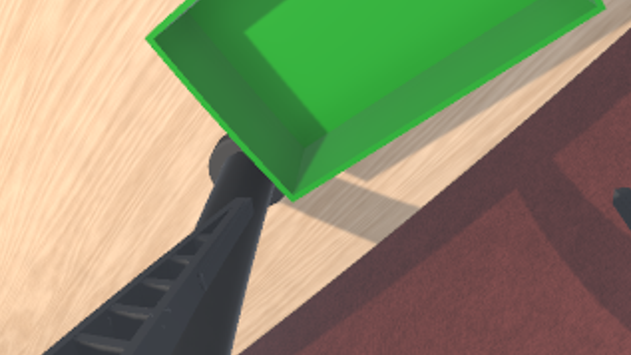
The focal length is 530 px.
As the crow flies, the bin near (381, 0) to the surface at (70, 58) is 338mm.
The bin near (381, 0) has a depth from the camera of 452mm.
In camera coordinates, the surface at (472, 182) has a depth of 1098mm.
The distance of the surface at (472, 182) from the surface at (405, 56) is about 681mm.
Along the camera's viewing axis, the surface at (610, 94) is 862mm out.
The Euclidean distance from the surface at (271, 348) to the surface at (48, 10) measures 1151mm.
